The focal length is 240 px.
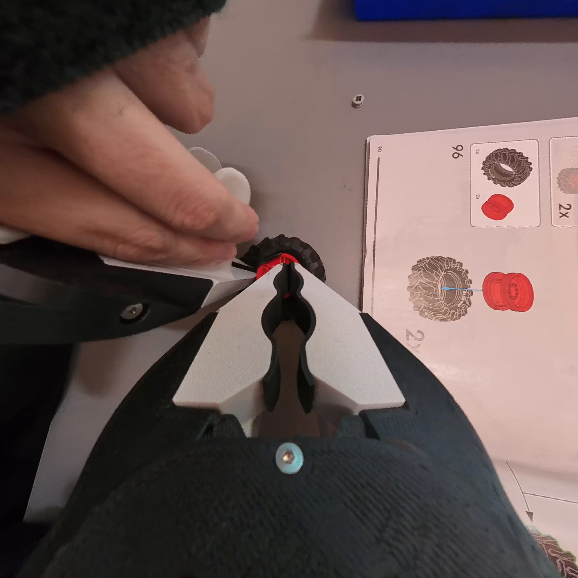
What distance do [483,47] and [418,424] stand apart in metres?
0.24

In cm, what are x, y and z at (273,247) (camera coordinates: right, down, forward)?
(-1.0, -2.7, 15.3)

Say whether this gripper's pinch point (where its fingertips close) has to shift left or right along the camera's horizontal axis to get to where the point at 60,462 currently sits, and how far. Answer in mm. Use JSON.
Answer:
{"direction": "left", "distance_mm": 185}

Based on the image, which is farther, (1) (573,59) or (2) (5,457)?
(2) (5,457)

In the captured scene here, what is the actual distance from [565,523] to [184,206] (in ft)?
0.67

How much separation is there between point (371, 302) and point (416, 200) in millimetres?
72

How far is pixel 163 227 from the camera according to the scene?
7.2cm

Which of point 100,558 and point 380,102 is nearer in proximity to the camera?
point 100,558

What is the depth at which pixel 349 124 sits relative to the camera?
176 millimetres

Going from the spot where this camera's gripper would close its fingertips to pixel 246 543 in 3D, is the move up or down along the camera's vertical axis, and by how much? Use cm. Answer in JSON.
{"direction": "down", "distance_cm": 5.6}

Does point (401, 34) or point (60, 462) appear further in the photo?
point (60, 462)

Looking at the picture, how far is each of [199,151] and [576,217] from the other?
8.06 inches

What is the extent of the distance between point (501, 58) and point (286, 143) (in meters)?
0.15

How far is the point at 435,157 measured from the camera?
6.19 inches

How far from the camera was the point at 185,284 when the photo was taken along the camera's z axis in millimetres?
90

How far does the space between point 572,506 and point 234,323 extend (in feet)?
0.58

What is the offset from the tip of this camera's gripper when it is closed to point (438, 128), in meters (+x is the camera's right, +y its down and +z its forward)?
(0.099, -0.092, 0.008)

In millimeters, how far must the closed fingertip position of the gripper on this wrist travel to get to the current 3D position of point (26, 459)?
260

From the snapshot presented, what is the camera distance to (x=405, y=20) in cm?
17.6

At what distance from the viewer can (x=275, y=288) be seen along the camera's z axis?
110 millimetres

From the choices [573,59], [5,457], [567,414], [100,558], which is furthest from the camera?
[5,457]

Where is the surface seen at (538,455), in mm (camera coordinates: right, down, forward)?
(126, 84, 123)

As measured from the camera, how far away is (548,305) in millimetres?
132

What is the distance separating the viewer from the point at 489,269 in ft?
0.46

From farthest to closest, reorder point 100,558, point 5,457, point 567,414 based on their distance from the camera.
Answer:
point 5,457 > point 567,414 > point 100,558

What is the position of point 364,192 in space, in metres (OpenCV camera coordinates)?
(0.052, -0.067, 0.168)

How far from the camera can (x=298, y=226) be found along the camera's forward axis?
0.18 meters
